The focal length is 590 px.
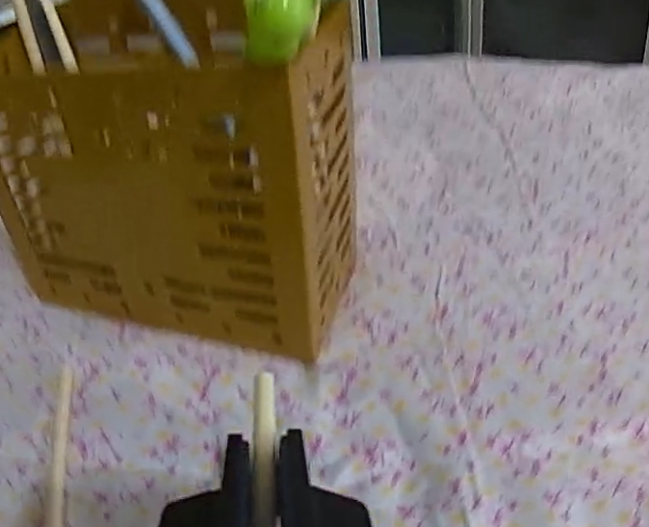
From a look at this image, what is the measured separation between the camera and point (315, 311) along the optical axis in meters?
0.236

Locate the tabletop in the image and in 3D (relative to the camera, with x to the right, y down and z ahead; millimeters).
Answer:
(644, 335), at (148, 31, 243)

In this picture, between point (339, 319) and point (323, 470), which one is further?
point (339, 319)

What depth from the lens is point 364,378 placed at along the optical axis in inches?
9.40

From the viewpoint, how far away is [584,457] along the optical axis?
202mm

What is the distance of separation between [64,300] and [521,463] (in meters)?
0.221

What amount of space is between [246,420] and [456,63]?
352 mm

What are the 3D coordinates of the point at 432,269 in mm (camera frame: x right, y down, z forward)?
(53, 3, 284)

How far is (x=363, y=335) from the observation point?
0.256m

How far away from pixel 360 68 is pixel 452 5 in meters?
1.043

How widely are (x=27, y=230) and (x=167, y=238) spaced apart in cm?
8.0

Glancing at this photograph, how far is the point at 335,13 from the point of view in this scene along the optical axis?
0.203 m

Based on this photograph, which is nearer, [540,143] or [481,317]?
[481,317]

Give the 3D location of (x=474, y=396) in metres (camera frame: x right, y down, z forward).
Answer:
(0.060, 0.052, 0.228)

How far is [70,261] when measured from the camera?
0.253 metres

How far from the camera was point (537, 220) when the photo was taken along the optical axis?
30.7 cm

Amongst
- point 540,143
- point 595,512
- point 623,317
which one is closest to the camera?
point 595,512

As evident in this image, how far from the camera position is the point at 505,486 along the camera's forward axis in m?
0.197

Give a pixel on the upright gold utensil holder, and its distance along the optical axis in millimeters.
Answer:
(163, 201), 212 millimeters
